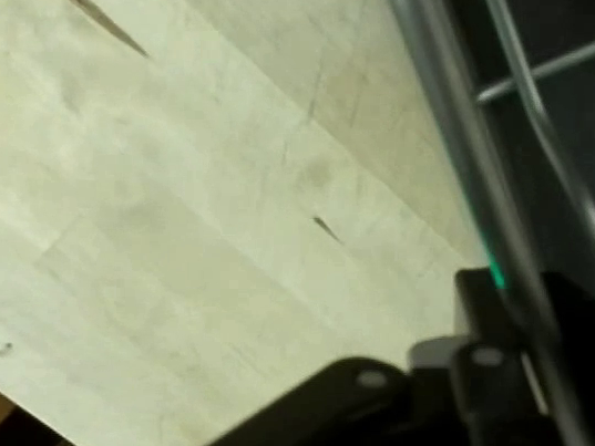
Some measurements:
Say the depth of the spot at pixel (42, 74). 9.3 inches
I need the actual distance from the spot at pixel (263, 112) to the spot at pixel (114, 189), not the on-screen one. 2.0 inches
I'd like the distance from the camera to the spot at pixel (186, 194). 9.7 inches
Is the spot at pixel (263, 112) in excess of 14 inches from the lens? No
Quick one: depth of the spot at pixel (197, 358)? 10.4 inches
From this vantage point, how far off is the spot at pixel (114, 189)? 9.7 inches
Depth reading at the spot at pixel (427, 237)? 9.7 inches
